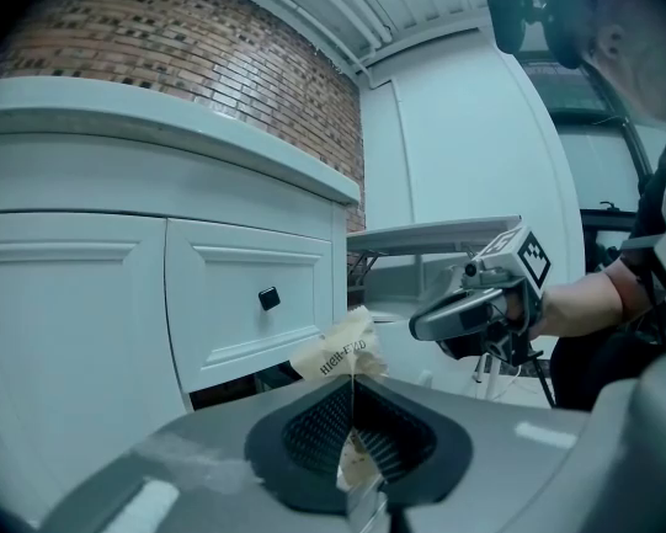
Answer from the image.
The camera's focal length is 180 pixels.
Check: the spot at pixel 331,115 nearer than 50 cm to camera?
nope
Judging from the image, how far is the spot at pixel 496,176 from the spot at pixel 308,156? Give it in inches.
45.5 in
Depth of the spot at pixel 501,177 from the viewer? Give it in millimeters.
788 mm
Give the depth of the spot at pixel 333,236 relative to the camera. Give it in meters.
0.405 m
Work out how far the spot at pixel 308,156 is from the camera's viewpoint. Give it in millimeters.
310 mm
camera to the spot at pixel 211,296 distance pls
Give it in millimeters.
224 mm
